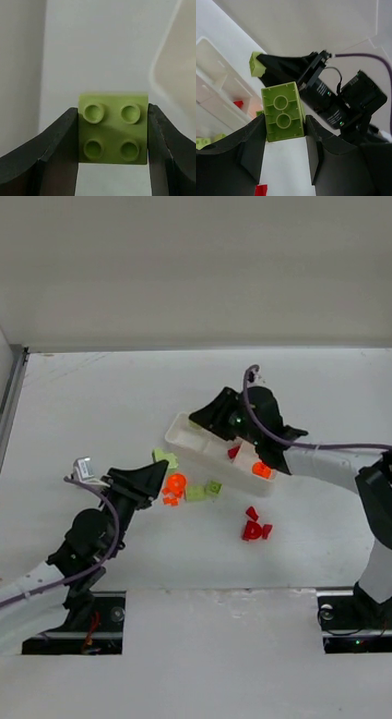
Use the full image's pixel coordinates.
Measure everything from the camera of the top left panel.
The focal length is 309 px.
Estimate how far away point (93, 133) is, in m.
0.14
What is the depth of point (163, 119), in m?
0.12
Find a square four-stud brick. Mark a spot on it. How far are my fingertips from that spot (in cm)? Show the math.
Where the fingertips would meet: pixel (114, 112), depth ≈ 14.9 cm
Square four-stud brick: pixel (113, 139), depth ≈ 14.2 cm
Forward = object depth − fingertip depth = 14.2 − 14.9 = -0.7 cm
Right of the fingertips ≈ 0.0 cm
Down from the fingertips ≈ 1.1 cm
Total distance = √(forward² + right² + down²) = √((-0.7)² + 0.0² + 1.1²) = 1.3 cm
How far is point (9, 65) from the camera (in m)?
0.67
